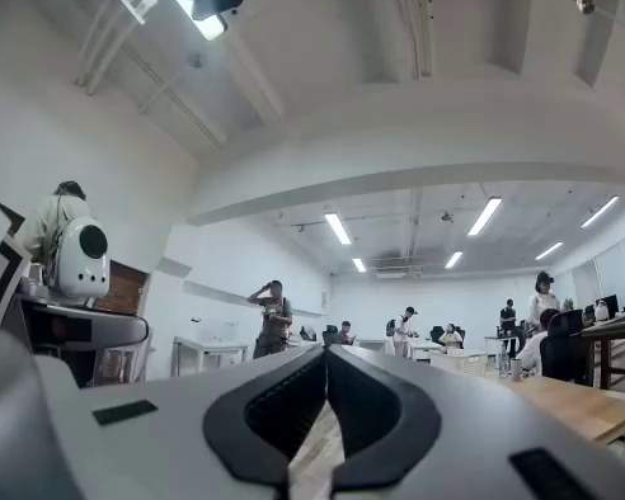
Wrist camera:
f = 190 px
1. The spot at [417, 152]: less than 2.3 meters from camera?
yes
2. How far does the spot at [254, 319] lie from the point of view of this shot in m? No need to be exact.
3.5 meters
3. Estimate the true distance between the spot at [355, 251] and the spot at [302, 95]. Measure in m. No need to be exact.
4.6 meters
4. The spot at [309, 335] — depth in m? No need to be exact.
4.7 meters
